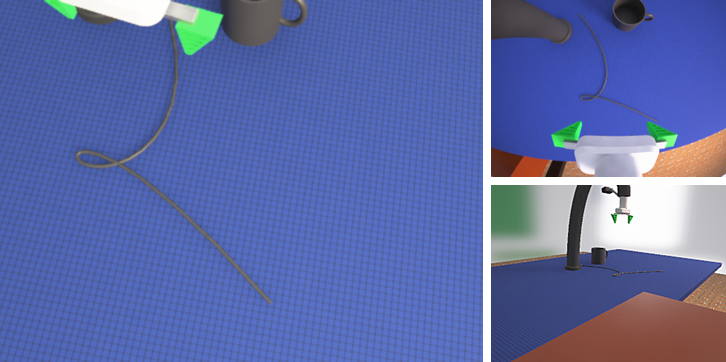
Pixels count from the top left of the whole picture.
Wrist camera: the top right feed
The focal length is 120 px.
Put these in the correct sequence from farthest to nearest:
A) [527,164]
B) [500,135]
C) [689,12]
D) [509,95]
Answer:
[527,164] → [500,135] → [509,95] → [689,12]

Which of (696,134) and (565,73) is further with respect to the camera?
(696,134)

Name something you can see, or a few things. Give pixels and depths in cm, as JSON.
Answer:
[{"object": "mug", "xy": [629, 14], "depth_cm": 35.6}]

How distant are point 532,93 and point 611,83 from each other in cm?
33.7

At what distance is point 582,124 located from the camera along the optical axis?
0.480 metres

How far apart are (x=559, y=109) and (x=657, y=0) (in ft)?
1.866

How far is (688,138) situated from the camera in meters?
0.515

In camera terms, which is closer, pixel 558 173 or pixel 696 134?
pixel 696 134

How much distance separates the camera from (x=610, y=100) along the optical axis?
17.43 inches

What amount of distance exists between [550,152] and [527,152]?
0.186 metres

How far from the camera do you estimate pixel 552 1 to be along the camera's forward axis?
1.109 ft

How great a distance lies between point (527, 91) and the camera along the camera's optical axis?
43.9cm

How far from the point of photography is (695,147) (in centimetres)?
162.4

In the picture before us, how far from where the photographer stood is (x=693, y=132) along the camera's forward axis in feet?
1.648

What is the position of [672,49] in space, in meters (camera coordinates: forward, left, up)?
(0.391, -0.239, 0.146)

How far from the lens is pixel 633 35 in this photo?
0.381 metres

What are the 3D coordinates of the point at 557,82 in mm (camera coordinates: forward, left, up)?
(429, 193, 22)

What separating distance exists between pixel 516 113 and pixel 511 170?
0.540 m
